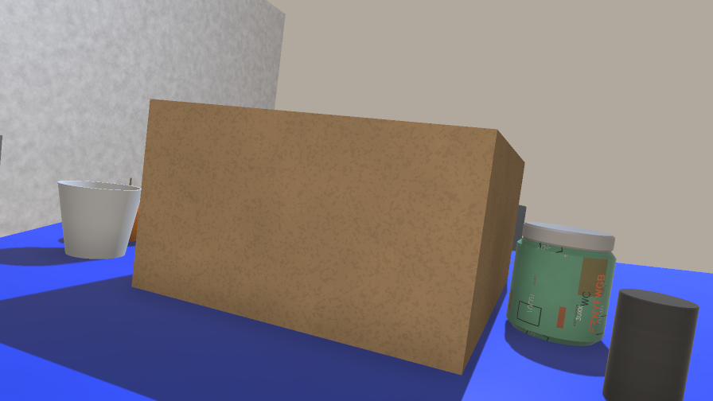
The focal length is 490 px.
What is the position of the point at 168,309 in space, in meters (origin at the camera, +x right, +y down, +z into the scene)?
(-0.152, 0.088, 0.399)

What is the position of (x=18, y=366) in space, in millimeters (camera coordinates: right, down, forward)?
(-187, 92, 274)

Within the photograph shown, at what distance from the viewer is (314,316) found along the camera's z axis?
38.2cm

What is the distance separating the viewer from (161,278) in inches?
17.16

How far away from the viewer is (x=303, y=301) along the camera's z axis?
1.264ft

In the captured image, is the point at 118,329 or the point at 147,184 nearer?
the point at 118,329

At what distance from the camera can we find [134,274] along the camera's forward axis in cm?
44.8

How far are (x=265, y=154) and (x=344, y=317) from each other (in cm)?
14.2

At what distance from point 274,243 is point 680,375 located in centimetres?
29.1

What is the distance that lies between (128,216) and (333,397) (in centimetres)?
36.7

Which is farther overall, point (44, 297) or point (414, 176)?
point (44, 297)

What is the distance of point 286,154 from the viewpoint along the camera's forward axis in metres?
0.389

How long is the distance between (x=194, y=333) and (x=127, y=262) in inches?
8.89

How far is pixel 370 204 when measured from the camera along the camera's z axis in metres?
0.364

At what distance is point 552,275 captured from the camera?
0.438 m

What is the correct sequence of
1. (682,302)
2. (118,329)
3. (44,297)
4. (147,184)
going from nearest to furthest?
1. (682,302)
2. (118,329)
3. (44,297)
4. (147,184)

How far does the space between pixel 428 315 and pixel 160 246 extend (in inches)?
9.59

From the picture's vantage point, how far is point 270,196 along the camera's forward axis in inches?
15.53

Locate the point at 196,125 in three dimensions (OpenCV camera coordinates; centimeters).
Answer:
(-13.5, -6.4, 42.0)

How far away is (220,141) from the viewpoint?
411 mm

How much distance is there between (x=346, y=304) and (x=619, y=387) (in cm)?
19.0

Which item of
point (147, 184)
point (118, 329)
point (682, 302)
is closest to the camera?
point (682, 302)
